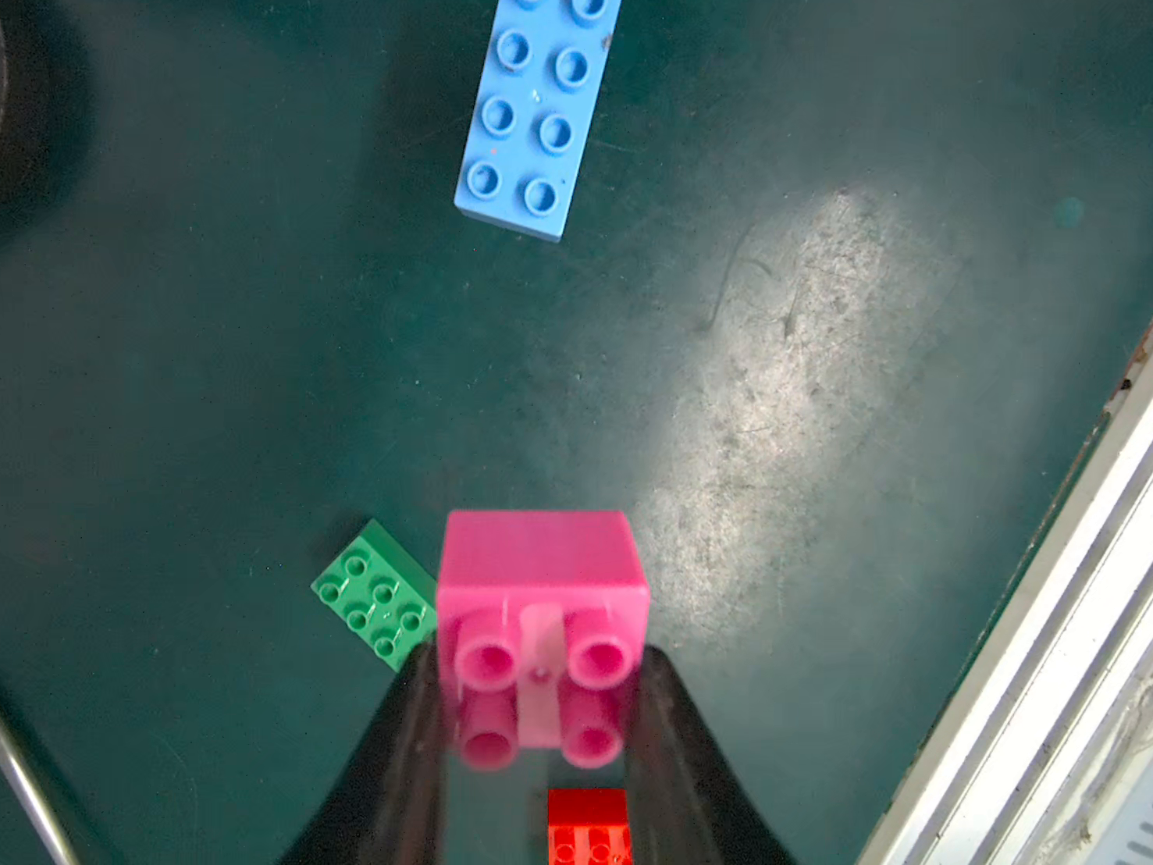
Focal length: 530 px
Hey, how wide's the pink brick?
The pink brick: about 3 cm.
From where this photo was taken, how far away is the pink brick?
Maybe 8 cm.
